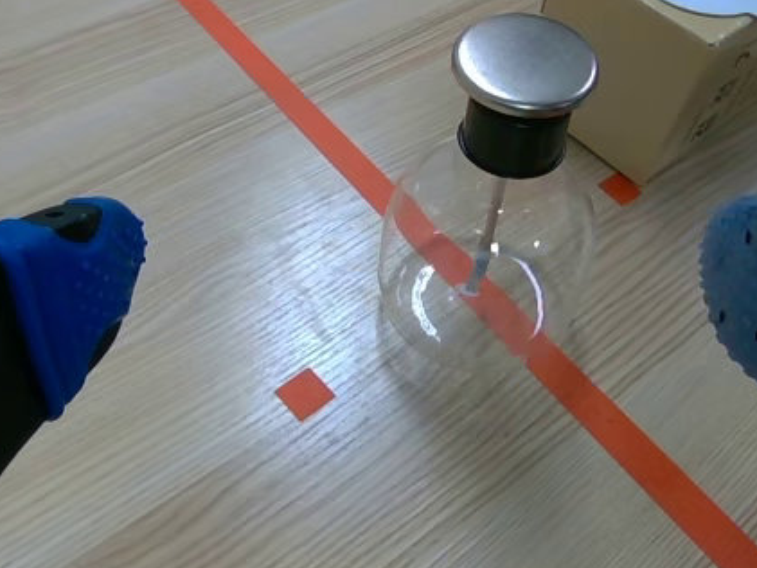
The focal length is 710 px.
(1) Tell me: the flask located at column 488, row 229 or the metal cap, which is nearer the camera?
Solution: It looks like the metal cap is nearer.
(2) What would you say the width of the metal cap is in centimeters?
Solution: It's about 4.7 cm across.
